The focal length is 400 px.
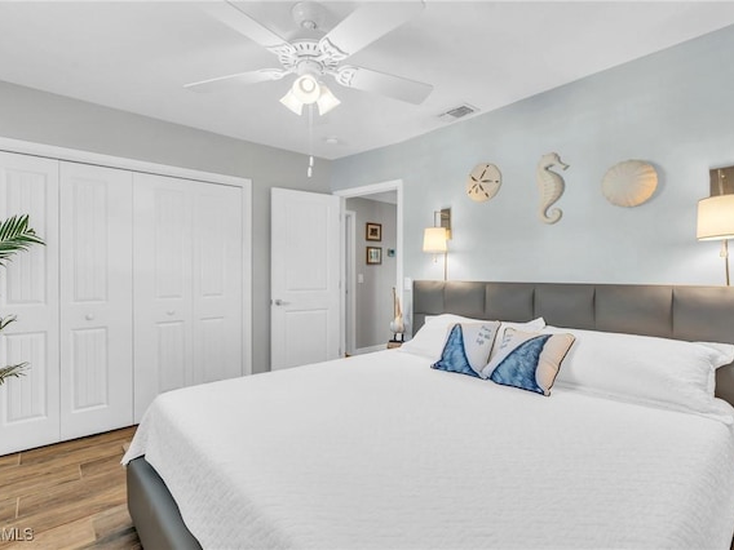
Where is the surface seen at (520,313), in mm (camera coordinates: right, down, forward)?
(1076, 268, 2858)

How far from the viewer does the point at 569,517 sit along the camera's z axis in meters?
1.03

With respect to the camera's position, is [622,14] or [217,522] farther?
[622,14]

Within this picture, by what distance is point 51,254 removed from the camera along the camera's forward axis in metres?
2.81

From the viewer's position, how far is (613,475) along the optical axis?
1.22 meters

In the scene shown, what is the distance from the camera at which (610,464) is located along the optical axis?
129 centimetres

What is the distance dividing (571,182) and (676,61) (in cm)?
80

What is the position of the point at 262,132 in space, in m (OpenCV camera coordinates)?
(-0.94, -1.28, 3.58)

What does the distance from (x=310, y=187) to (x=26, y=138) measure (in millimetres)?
2373

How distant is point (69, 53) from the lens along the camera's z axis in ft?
7.49

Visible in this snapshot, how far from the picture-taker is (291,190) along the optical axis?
4061mm

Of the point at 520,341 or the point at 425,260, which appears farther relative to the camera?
the point at 425,260

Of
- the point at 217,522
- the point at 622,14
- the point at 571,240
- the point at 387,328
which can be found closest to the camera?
the point at 217,522

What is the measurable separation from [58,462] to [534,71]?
3936 mm

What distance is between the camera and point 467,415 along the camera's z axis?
170cm

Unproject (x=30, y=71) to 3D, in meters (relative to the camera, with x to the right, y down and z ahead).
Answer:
(-2.13, -1.29, 2.50)

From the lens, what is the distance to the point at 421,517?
1.02 metres

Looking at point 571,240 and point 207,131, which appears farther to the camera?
point 207,131

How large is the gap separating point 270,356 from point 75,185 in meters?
2.16

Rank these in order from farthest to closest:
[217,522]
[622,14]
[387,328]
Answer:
[387,328]
[622,14]
[217,522]

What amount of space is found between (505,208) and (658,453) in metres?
2.02

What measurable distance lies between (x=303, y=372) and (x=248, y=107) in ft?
6.67

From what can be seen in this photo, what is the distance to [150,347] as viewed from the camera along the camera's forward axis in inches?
128
